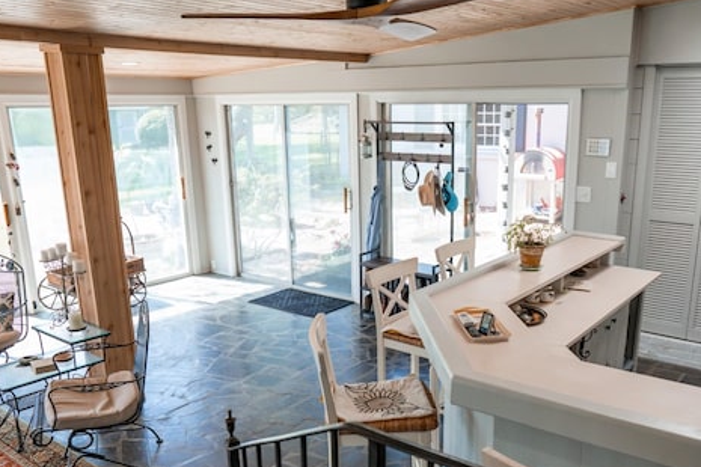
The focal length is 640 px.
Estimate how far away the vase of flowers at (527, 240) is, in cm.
373.4
